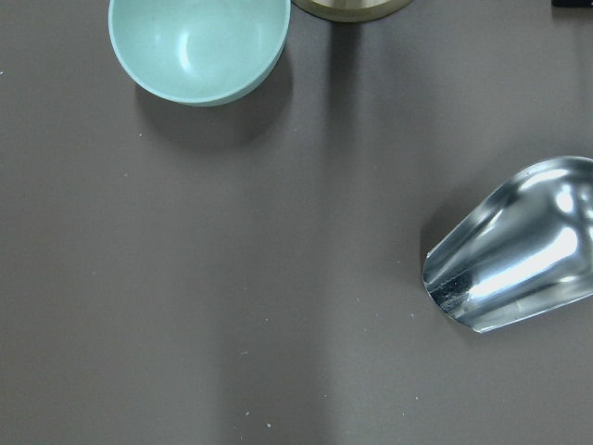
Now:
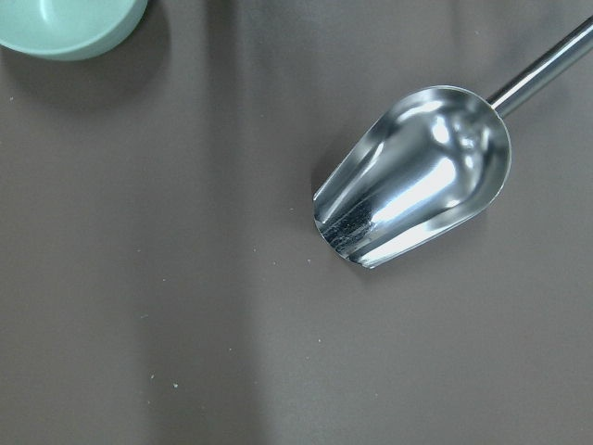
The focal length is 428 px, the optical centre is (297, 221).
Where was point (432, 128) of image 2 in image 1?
[556, 196]
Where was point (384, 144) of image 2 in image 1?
[504, 209]
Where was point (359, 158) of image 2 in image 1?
[476, 220]
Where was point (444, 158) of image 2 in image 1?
[566, 227]
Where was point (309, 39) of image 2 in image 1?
[428, 95]
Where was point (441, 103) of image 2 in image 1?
[568, 172]
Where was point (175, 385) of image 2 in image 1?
[268, 424]
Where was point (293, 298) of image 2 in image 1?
[392, 351]
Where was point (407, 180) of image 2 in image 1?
[525, 247]
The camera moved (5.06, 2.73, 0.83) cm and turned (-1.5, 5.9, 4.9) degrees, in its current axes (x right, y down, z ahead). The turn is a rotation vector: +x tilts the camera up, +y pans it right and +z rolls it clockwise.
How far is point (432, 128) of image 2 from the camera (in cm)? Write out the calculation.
In image 1: (556, 196)
Lens distortion: small
Corrected for the turn = (556, 196) rotated by (1.5, -5.9, -4.9) degrees = (496, 167)
Parallax in x = 496 - 432 = 64 px
Pixels from centre = 496 - 297 = 199 px
Depth = (focal length × move right - pixels from centre × move ahead) / parallax = (428 × 5.06 - 199 × 0.83) / 64 = (2165.68 - 165.17) / 64 = 2000.51 / 64 = 31.3 cm
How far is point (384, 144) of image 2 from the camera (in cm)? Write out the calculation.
In image 1: (504, 209)
Lens distortion: small
Corrected for the turn = (504, 209) rotated by (1.5, -5.9, -4.9) degrees = (450, 183)
Parallax in x = 450 - 384 = 66 px
Pixels from centre = 450 - 297 = 153 px
Depth = (focal length × move right - pixels from centre × move ahead) / parallax = (428 × 5.06 - 153 × 0.83) / 66 = (2165.68 - 126.99) / 66 = 2038.69 / 66 = 30.9 cm
